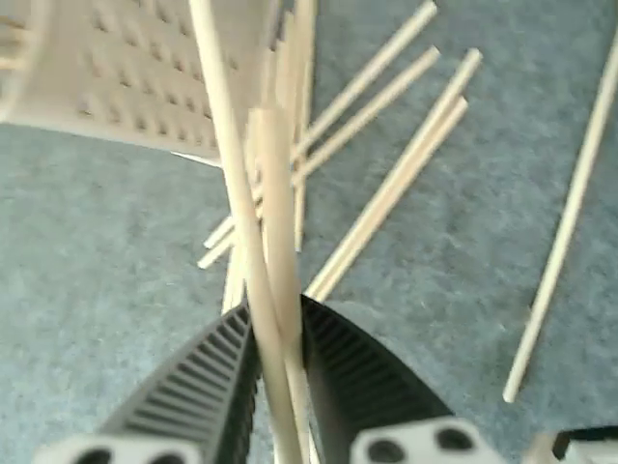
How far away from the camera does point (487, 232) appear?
0.780 feet

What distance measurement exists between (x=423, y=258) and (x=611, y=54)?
0.136 meters

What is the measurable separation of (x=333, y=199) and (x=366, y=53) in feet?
0.284

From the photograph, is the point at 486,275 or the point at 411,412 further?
the point at 486,275

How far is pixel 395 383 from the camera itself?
9.2 centimetres

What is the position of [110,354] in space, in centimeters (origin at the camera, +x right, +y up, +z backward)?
(-15.0, -9.2, -33.4)

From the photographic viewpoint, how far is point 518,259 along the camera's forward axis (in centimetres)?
23.4

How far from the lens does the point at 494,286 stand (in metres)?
0.238

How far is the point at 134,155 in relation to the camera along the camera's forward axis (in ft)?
1.040

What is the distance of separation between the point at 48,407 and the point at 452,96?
1.260ft

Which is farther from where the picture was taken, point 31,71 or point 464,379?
point 464,379

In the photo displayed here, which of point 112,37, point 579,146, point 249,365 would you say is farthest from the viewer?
point 579,146

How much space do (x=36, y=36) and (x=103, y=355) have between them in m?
0.263

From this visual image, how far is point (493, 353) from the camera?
0.787 ft

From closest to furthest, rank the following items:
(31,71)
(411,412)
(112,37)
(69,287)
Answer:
(411,412)
(31,71)
(112,37)
(69,287)

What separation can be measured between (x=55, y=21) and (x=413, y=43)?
17.9 cm

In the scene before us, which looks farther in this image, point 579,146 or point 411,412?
point 579,146

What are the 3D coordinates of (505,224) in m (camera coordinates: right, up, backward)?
(0.106, 0.004, -0.235)

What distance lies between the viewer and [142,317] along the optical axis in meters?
0.322

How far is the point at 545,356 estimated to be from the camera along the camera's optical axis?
0.231m

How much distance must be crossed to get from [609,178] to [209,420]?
226 millimetres

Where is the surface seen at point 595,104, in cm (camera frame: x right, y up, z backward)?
(14.3, 6.4, -21.7)

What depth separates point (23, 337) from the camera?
14.44 inches
